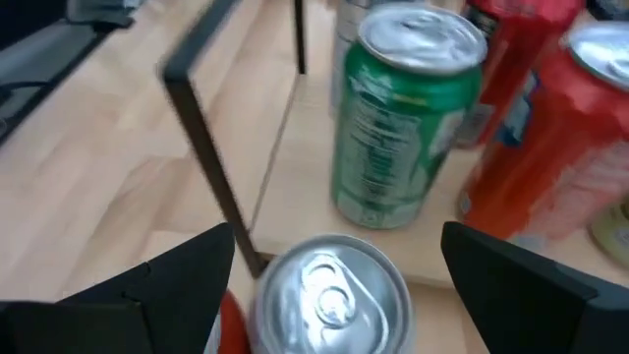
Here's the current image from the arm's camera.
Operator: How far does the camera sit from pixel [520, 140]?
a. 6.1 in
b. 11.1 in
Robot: a.
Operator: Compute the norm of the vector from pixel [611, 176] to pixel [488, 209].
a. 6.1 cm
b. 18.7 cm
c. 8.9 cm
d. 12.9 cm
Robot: a.
